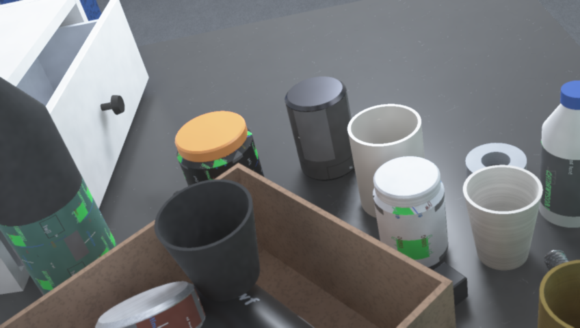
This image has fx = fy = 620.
- Give me the depth of the can at (321, 127).
[A] 72.0 cm
[B] 42.7 cm
[C] 121.3 cm
[D] 25.3 cm
- A
- Say the depth of the jar at (412, 209).
[A] 57.7 cm
[B] 81.8 cm
[C] 28.8 cm
[D] 40.8 cm
- A
- From where this photo was taken, how far away is the cup at (207, 225)?
[A] 83.6 cm
[B] 56.3 cm
- B
- The spot at pixel (79, 280) closer than 110 cm to the lens?
[A] No
[B] Yes
- B
- Distance between the cup at (207, 225) and the spot at pixel (340, 253) please
[A] 12.3 cm
[B] 8.6 cm
- A
- Quick one: the spot at pixel (20, 87) or the spot at pixel (321, 169), which is farther out from the camera?
[A] the spot at pixel (321, 169)
[B] the spot at pixel (20, 87)
- B
- The spot at pixel (314, 238): more than 80 cm from the lens or not?
[A] No
[B] Yes
- A
- For this image, determine the depth of the spot at pixel (121, 87).
[A] 160.1 cm
[B] 93.7 cm
- B
